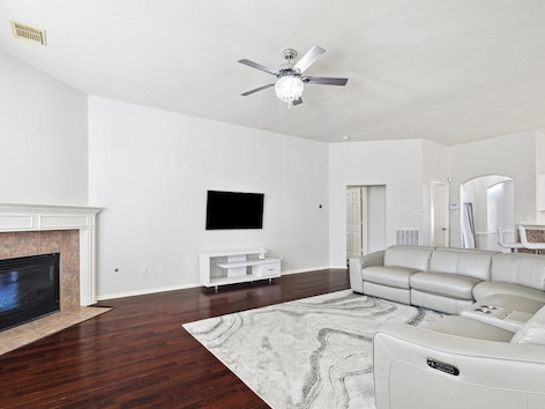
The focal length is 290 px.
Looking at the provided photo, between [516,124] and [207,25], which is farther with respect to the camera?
[516,124]

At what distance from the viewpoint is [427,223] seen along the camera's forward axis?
260 inches

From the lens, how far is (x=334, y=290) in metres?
4.74

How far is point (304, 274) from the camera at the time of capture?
19.7ft

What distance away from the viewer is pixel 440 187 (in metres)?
7.14

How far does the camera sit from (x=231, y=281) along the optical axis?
15.9 ft

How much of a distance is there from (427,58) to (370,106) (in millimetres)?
1439

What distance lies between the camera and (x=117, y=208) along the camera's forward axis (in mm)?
4279

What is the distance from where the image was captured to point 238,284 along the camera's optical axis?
515 cm

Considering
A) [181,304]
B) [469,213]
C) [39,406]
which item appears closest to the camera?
[39,406]

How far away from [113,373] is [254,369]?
1.12m

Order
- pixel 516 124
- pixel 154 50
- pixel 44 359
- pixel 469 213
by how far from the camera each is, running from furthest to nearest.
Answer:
pixel 469 213, pixel 516 124, pixel 154 50, pixel 44 359

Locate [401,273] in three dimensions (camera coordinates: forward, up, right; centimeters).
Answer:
(400, -96, 177)

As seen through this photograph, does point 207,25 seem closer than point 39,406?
No

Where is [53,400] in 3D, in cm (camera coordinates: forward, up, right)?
(189, -134, -149)

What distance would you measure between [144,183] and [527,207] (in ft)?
24.9

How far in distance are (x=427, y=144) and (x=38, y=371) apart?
297 inches

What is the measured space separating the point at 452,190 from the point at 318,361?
6.63 metres

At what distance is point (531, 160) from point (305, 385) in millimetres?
6913

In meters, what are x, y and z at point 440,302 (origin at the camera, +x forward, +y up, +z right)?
(3.59, -1.21, 2.07)

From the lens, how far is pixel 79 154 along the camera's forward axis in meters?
3.95

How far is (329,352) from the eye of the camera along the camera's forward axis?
2569 mm

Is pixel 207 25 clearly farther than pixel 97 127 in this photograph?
No
